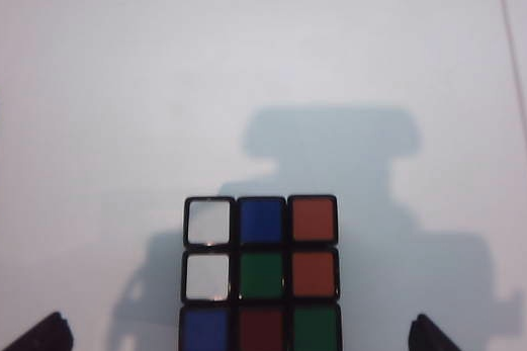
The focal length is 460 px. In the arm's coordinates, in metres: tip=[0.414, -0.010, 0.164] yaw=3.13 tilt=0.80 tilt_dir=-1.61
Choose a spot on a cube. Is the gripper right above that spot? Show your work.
Cube: at (203, 341)
Spot straight below the gripper: (255, 305)
Error right in the picture ≈ -0.017 m
Error up in the picture ≈ -0.011 m
Picture right, in the arm's axes = (cos(yaw), sin(yaw)) = (cos(3.13), sin(3.13)) = (-1.000, 0.012)
Picture up, in the arm's axes = (-sin(yaw), cos(yaw)) = (-0.012, -1.000)
Move = error right × picture right + error up × picture up = -0.017 × (-1.000, 0.012) + (-0.011) × (-0.012, -1.000) = (0.017, 0.011) m
New position = tip + move = (0.414, -0.010) + (0.017, 0.011) = (0.431, 0.001) m
Distance to move = √(0.017² + 0.011²) = 0.02025 m
Lined up (within 0.02 m)? 0.02025 ≥ 0.02, so no
